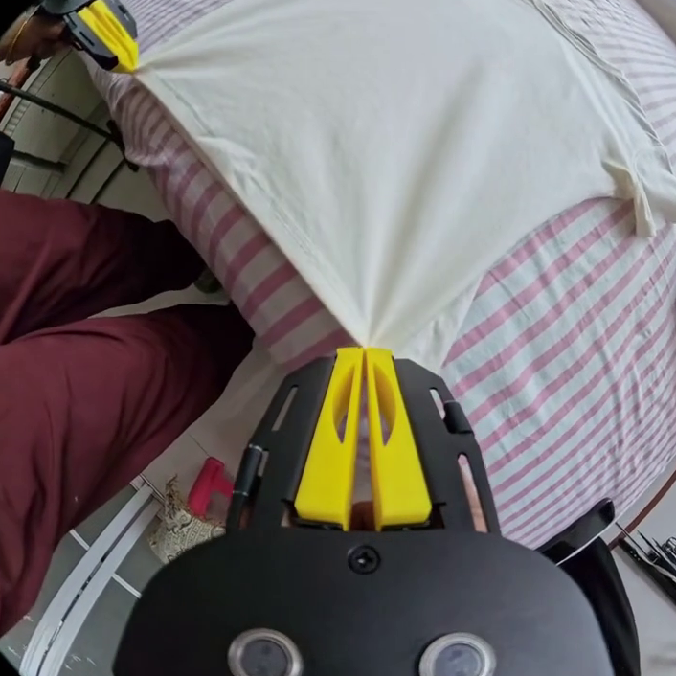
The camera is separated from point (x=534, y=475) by 217 millimetres.
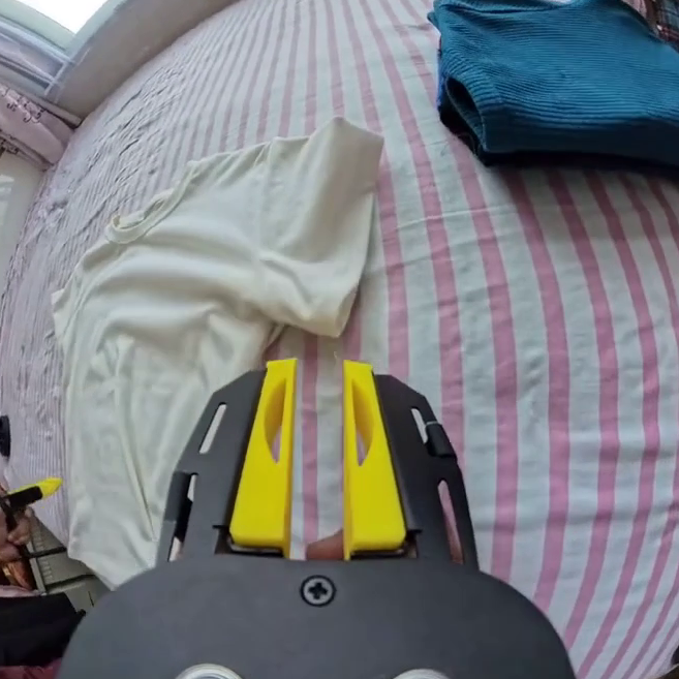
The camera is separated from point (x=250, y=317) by 250 millimetres.
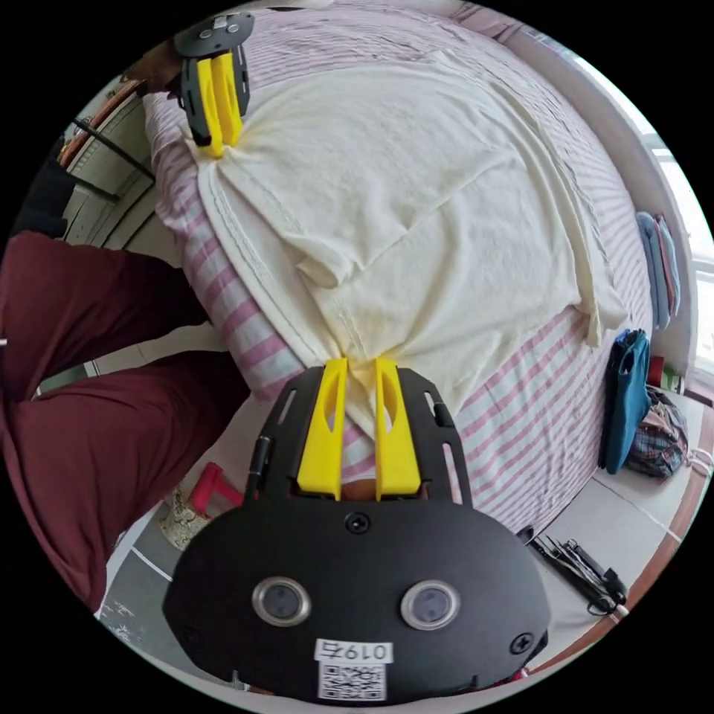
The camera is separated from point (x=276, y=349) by 142 millimetres.
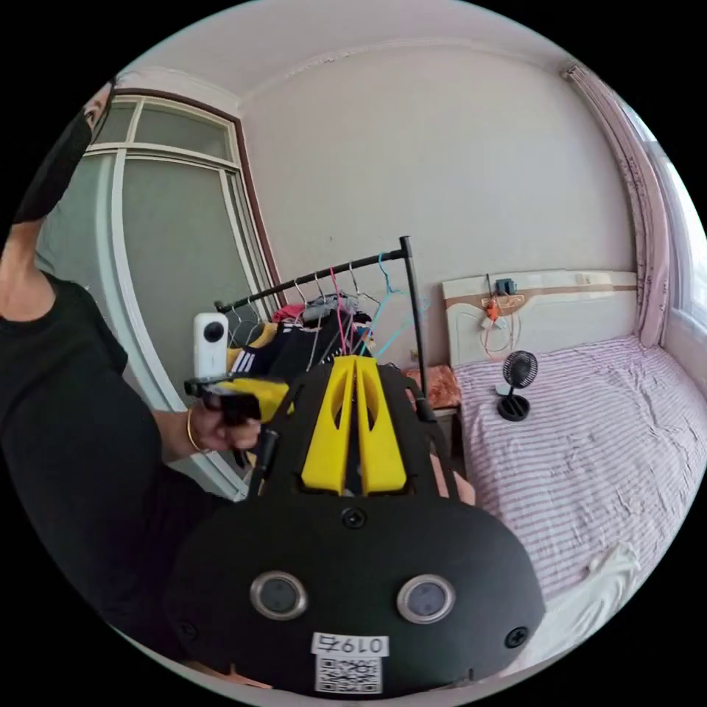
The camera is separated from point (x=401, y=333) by 1341 millimetres.
